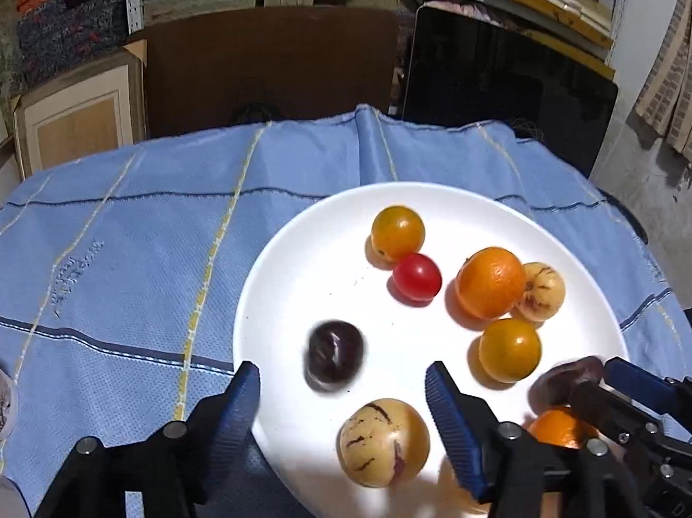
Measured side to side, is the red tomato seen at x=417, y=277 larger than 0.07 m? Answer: no
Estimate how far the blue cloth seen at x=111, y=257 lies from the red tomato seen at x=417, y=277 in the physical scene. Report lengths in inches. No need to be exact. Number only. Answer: 9
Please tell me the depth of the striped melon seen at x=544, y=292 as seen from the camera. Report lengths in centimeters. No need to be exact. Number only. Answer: 18
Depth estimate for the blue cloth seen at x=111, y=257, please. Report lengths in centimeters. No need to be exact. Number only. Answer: 22
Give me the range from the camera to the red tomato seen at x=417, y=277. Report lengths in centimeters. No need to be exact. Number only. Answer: 19
